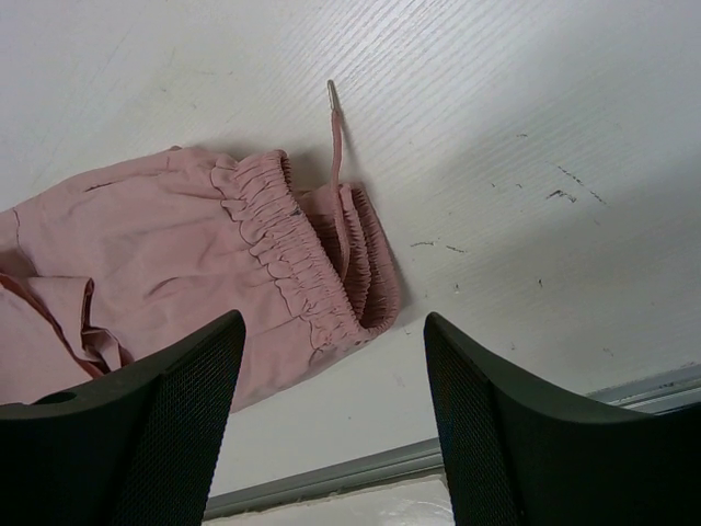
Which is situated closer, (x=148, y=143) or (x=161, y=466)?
(x=161, y=466)

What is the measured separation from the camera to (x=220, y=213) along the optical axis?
0.902 feet

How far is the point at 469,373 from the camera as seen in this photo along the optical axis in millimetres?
95

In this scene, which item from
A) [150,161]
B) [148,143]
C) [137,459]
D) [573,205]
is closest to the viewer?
[137,459]

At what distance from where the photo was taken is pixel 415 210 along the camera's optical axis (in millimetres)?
275

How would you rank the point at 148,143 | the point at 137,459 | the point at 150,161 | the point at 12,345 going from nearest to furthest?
the point at 137,459 → the point at 150,161 → the point at 148,143 → the point at 12,345

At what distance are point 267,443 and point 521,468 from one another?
0.41m

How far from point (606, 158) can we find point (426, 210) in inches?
3.99

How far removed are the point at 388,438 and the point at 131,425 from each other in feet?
1.05

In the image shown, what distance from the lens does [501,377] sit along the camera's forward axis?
88 millimetres

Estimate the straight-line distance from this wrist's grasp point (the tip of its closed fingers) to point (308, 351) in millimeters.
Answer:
153

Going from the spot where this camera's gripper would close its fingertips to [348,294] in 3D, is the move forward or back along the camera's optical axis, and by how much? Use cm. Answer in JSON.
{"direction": "forward", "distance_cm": 12.0}

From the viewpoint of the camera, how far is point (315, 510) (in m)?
0.43

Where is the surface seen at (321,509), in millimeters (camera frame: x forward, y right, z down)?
(428, -29, 240)

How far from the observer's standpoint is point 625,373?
264 millimetres

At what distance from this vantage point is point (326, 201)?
27.7cm

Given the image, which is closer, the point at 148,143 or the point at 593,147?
the point at 593,147

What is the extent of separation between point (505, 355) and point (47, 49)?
0.42 m

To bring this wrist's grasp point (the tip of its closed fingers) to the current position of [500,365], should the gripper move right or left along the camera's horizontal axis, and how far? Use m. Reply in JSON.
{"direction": "right", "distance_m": 0.040}

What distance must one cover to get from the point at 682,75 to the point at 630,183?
0.05 meters

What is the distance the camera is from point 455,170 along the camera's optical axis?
0.26 meters

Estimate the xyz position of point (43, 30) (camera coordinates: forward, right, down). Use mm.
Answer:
(335, -242, -189)

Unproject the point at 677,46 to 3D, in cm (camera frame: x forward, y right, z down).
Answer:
(19.6, 15.0, -10.3)

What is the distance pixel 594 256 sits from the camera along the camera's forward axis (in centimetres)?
24.5

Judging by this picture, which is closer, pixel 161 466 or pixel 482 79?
pixel 161 466

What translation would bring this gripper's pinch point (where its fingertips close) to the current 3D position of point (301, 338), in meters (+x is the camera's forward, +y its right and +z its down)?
(0.141, -0.027, 0.030)

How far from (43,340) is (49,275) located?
75mm
